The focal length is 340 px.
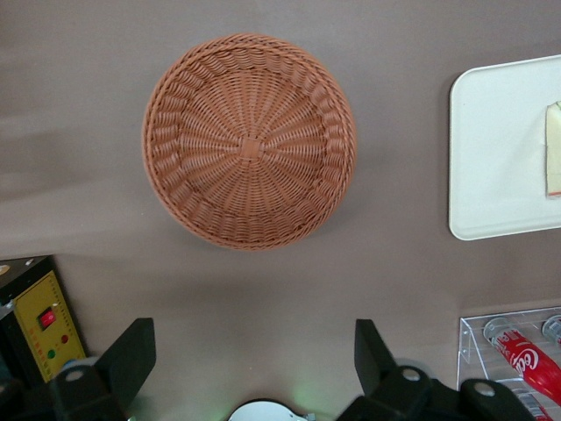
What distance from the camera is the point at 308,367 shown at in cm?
65.2

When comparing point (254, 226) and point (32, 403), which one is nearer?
point (32, 403)

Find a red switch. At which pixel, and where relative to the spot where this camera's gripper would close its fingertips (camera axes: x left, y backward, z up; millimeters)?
[47,317], offset (364, -377, -111)

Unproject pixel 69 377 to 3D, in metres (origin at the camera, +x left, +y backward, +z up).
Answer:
(0.065, -0.102, -0.049)

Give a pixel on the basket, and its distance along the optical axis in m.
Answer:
[249,139], 0.500 m

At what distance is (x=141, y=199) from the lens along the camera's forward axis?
54.0cm

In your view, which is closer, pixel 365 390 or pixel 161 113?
pixel 365 390

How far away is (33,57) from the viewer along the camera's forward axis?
0.47m

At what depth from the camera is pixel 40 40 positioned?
466 millimetres

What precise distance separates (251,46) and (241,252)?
1.027ft

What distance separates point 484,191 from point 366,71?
0.27 metres

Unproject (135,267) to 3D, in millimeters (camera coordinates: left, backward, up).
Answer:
(253, -580, -90)

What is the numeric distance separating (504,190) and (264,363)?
0.52 m

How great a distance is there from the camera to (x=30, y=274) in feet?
1.71

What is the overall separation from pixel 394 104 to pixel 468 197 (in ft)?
0.64

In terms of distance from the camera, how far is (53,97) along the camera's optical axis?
49.0cm

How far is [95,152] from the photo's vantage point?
515 mm

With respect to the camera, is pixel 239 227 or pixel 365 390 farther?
pixel 239 227

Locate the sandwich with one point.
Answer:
[552, 149]

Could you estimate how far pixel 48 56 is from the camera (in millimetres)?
472
